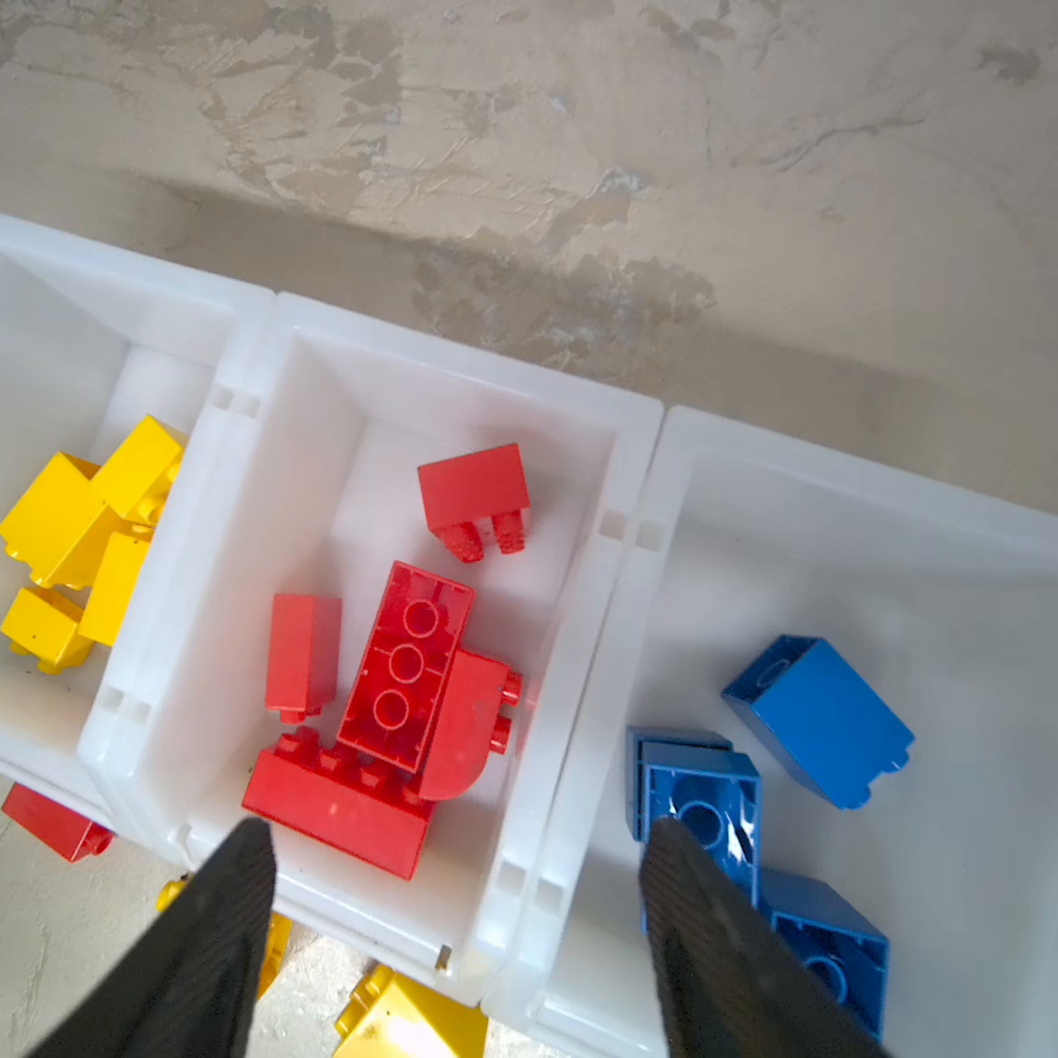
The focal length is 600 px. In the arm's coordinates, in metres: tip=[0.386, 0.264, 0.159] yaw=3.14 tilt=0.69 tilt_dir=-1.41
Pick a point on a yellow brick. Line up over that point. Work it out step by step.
Yellow brick: at (59, 523)
Spot straight below the gripper: (505, 756)
Offset right in the image ≈ -0.175 m
Offset up in the image ≈ 0.079 m
Image right, in the arm's axes = (cos(yaw), sin(yaw)) = (cos(3.14), sin(3.14)) = (-1.000, 0.002)
Image up, in the arm's axes = (-sin(yaw), cos(yaw)) = (-0.002, -1.000)
Move = offset right · image right + offset up · image up = -0.175 · (-1.000, 0.002) + 0.079 · (-0.002, -1.000) = (0.175, -0.079) m
Goal = tip + move = (0.386, 0.264) + (0.175, -0.079) = (0.561, 0.185) m
Distance to move = √(0.175² + (-0.079)²) = 0.192 m
Lined up before moving (within 0.02 m)? 0.192 ≥ 0.02, so no
